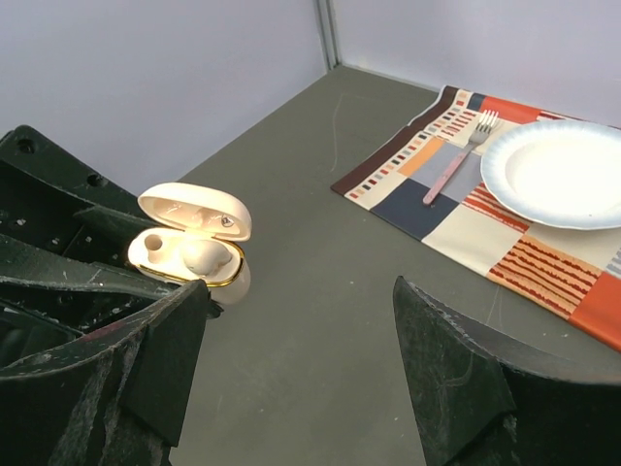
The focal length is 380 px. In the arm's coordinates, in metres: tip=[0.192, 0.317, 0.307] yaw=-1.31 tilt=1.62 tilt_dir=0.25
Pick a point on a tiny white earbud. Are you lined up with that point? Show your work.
Tiny white earbud: at (204, 256)
Going straight down, the gripper lands at: (365, 462)
Gap right in the picture ~ -0.037 m
Gap up in the picture ~ 0.012 m
Picture right, in the arm's axes = (cos(yaw), sin(yaw)) = (cos(-1.31), sin(-1.31)) = (0.258, -0.966)
Picture up, in the arm's axes = (-sin(yaw), cos(yaw)) = (0.966, 0.258)
Move = gap right * picture right + gap up * picture up = -0.037 * (0.258, -0.966) + 0.012 * (0.966, 0.258) = (0.002, 0.039) m
Target = tip + move = (0.192, 0.317) + (0.002, 0.039) = (0.194, 0.356) m
Distance to move = sqrt(0.002**2 + 0.039**2) = 0.039 m
Lined up (within 0.02 m)? 0.039 >= 0.02, so no
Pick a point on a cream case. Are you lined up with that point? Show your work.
Cream case: at (204, 218)
Going straight down, the gripper lands at: (365, 462)
Gap right in the picture ~ -0.041 m
Gap up in the picture ~ 0.035 m
Picture right, in the arm's axes = (cos(yaw), sin(yaw)) = (cos(-1.31), sin(-1.31)) = (0.258, -0.966)
Picture up, in the arm's axes = (-sin(yaw), cos(yaw)) = (0.966, 0.258)
Move = gap right * picture right + gap up * picture up = -0.041 * (0.258, -0.966) + 0.035 * (0.966, 0.258) = (0.023, 0.049) m
Target = tip + move = (0.192, 0.317) + (0.023, 0.049) = (0.215, 0.366) m
Distance to move = sqrt(0.023**2 + 0.049**2) = 0.054 m
Lined up (within 0.02 m)? 0.054 >= 0.02, so no
